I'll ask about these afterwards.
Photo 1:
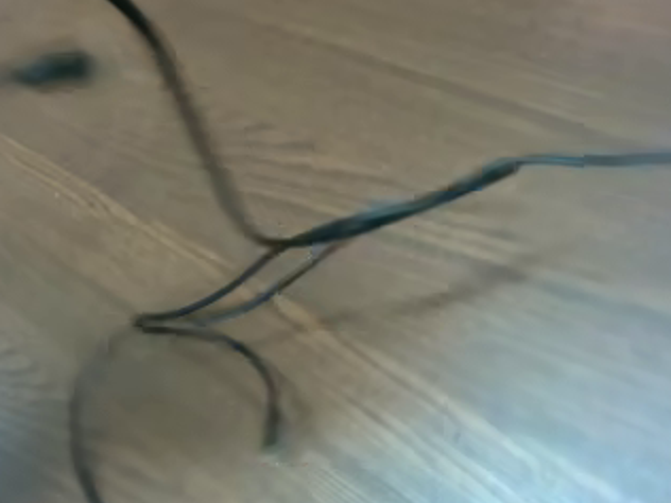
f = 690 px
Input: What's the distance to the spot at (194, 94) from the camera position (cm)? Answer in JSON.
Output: {"value_cm": 64.4}
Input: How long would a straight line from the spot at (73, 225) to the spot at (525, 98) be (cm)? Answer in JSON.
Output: {"value_cm": 41.0}
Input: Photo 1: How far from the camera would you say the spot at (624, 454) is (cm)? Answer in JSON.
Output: {"value_cm": 41.7}
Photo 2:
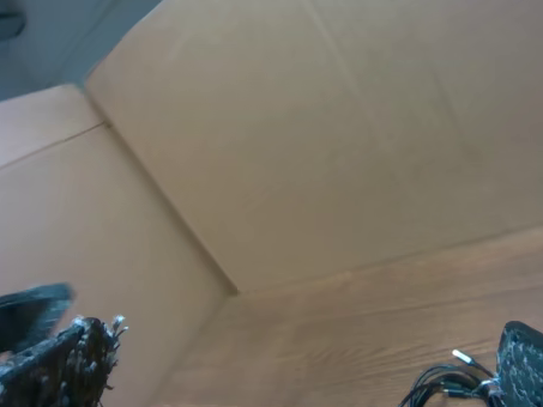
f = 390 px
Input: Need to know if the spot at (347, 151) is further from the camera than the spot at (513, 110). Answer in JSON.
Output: {"value": true}
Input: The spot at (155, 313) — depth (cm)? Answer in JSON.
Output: {"value_cm": 113.3}
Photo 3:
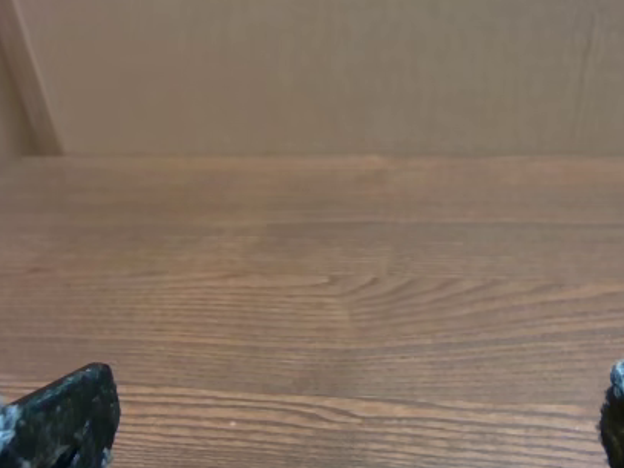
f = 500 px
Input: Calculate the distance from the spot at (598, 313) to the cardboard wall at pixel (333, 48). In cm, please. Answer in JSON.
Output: {"value_cm": 40.1}
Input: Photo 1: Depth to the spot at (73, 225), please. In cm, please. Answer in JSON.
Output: {"value_cm": 63.4}
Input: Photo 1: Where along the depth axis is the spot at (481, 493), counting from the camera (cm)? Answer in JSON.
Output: {"value_cm": 43.4}
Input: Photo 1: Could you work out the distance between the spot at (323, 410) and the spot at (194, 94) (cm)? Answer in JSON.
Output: {"value_cm": 32.6}
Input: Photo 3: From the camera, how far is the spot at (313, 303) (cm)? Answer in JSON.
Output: {"value_cm": 38.9}
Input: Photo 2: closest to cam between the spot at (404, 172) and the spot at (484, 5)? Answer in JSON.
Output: {"value": "spot at (484, 5)"}
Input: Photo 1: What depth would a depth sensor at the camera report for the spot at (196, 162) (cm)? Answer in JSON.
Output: {"value_cm": 61.3}
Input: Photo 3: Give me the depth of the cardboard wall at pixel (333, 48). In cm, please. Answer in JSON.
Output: {"value_cm": 57.1}
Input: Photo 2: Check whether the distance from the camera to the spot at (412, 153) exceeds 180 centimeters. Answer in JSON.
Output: {"value": false}
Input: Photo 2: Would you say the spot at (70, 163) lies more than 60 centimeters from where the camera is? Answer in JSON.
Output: {"value": true}
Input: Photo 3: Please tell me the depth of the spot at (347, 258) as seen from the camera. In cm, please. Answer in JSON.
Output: {"value_cm": 43.4}
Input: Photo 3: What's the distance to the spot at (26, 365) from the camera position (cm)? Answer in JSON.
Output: {"value_cm": 37.0}
